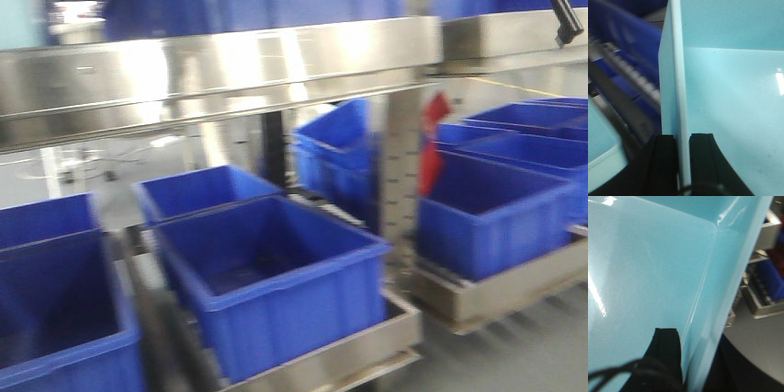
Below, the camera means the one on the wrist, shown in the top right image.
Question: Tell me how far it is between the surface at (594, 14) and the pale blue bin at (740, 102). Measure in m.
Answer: 0.583 meters

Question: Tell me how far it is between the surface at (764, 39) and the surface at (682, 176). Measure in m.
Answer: 0.182 meters

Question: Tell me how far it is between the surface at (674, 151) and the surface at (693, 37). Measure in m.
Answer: 0.137 meters

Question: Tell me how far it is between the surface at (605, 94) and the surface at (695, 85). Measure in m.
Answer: 0.383 meters

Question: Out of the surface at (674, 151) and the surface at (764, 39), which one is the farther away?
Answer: the surface at (764, 39)

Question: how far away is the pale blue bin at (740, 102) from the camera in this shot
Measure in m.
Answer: 0.203 meters

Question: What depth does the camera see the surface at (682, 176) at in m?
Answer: 0.086 meters

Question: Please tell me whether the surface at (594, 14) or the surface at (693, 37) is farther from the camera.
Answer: the surface at (594, 14)

